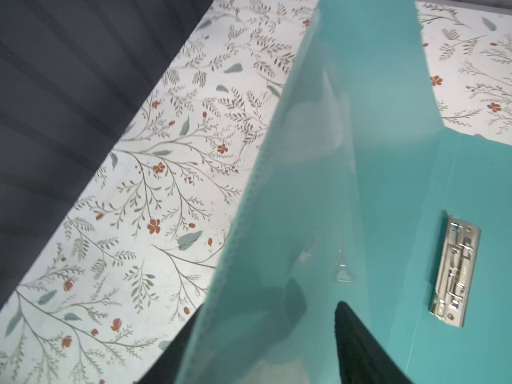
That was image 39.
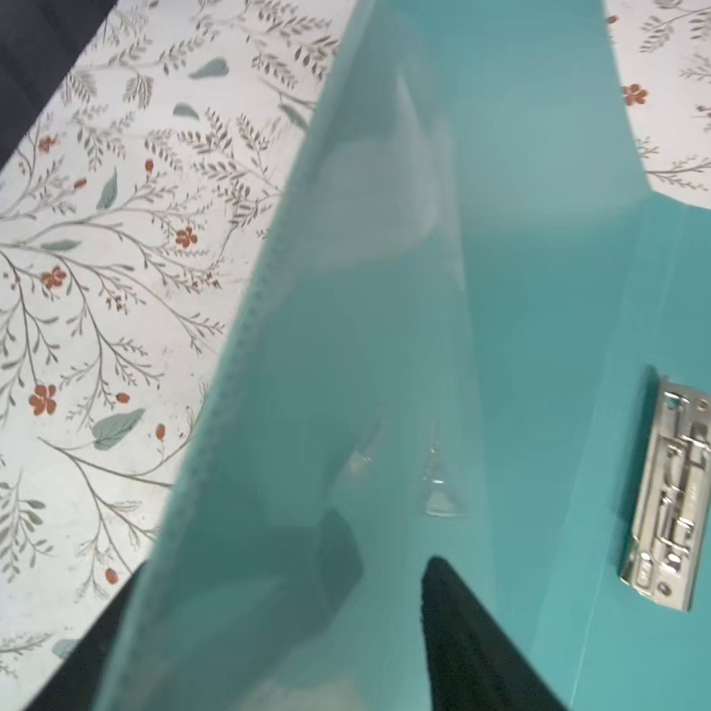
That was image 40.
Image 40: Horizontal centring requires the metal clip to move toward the left.
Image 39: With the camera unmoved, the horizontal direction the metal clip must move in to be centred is left.
